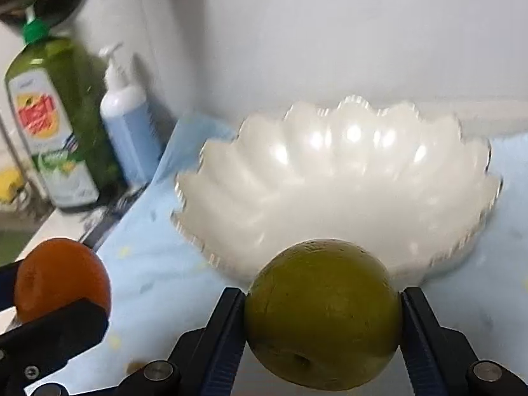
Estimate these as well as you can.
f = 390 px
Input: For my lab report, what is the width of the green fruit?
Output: ~4.4 cm.
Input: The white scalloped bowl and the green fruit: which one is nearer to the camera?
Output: The green fruit.
